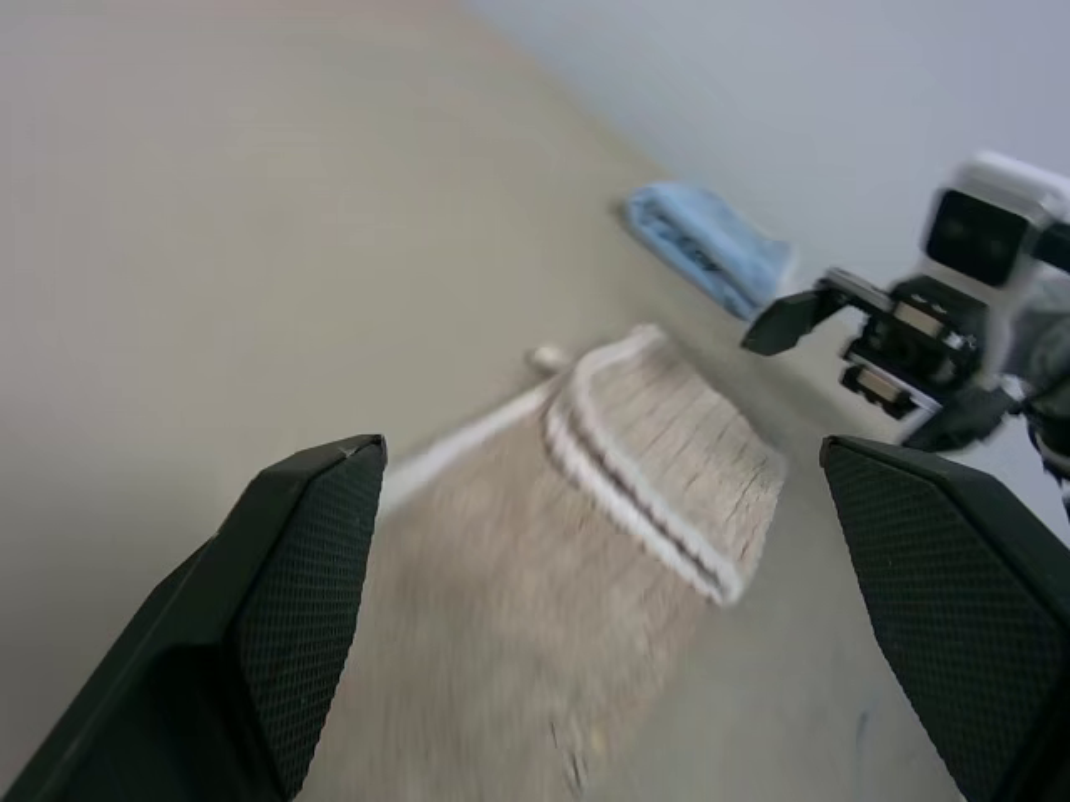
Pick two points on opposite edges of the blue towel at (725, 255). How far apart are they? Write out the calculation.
True span ≈ 14.7 cm
Opposite edges: (633, 193), (776, 289)
Span in pixels = √((776 − 633)² + (289 − 193)²) = 172 px
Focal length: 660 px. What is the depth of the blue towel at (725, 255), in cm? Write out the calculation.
Depth = focal length × true span / span in pixels = 660 × 14.7 / 172 = 56.4 cm
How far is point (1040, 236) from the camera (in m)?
0.261
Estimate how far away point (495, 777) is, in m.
0.171
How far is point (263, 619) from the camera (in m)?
0.062
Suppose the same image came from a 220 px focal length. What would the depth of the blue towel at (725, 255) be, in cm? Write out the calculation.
Depth = focal length × true span / span in pixels = 220 × 14.7 / 172 = 18.8 cm
